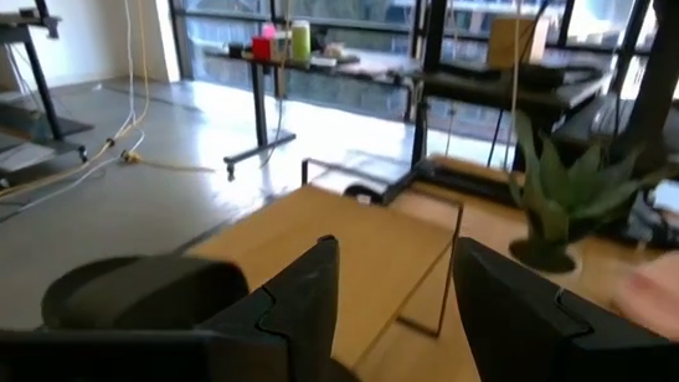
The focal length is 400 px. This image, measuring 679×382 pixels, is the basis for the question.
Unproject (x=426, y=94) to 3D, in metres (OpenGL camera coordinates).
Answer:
(0.264, 0.291, -1.204)

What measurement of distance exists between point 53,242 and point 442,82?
2071 millimetres

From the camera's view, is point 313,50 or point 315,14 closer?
point 313,50

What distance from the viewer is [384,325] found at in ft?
0.981

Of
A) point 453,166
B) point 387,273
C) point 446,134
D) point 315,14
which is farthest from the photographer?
point 315,14

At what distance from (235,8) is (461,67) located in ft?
13.038

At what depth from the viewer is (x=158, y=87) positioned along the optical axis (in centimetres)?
489.8

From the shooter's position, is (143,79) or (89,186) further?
(143,79)

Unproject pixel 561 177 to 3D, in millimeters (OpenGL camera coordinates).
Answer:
(240, 14, -423)

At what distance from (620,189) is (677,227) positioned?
365mm

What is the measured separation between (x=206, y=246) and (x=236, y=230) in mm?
35

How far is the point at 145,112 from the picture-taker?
13.189 feet

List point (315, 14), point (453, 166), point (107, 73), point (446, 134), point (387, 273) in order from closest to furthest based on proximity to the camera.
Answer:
point (387, 273) < point (453, 166) < point (446, 134) < point (315, 14) < point (107, 73)

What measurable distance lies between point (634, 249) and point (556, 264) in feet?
0.890

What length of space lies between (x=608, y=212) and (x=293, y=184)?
2.388 m

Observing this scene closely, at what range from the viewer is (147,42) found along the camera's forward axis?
4.872 metres

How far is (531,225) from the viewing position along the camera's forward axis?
46.4 centimetres

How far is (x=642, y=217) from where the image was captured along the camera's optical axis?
680 millimetres

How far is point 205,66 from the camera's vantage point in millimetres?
4937

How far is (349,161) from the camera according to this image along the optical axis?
307.2 centimetres

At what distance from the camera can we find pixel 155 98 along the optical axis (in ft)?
14.644

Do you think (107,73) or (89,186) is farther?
(107,73)

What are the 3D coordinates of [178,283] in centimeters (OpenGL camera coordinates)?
(-9.9, -5.7, -25.2)
